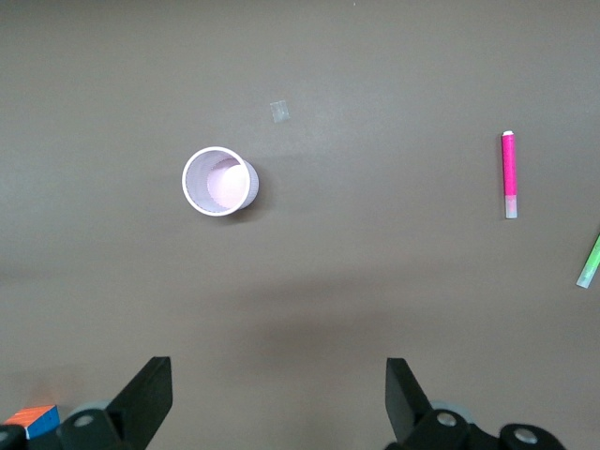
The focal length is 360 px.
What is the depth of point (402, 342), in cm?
58.5
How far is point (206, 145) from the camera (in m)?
0.56
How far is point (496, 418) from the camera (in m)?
0.59
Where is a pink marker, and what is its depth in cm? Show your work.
Pixel: (509, 159)
Edges: (507, 130), (512, 217)
Apparent size = √((512 - 507)² + (217 - 130)²) = 87 px
True size ≈ 13.1 cm
Depth = focal length · true size / apparent size = 360 · 13.1 / 87 = 54.2 cm
